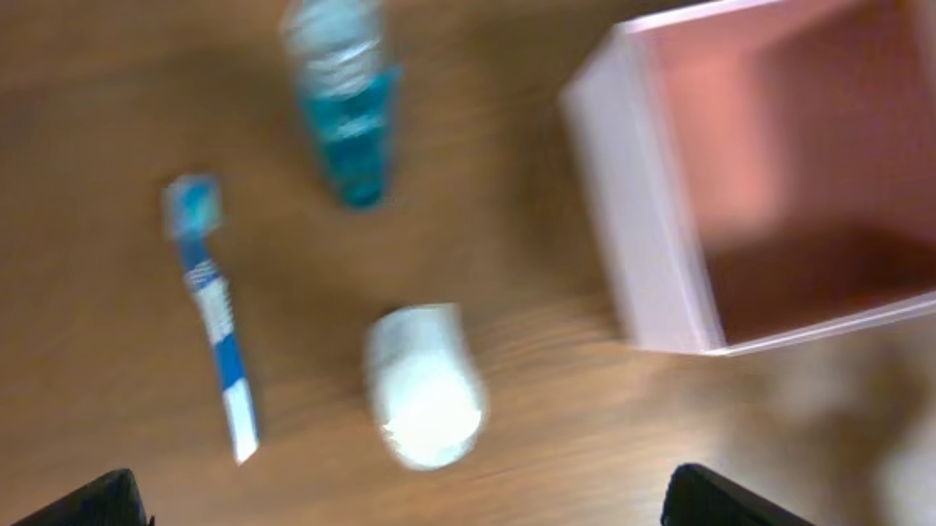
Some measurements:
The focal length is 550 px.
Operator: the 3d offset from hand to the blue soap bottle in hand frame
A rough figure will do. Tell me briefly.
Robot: That's 29 millimeters left, 75 millimeters up and 162 millimeters forward.
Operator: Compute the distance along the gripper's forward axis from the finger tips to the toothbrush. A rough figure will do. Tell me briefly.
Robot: Looks like 290 millimeters.
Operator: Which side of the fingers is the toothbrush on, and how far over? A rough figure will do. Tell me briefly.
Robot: It's 147 millimeters left.
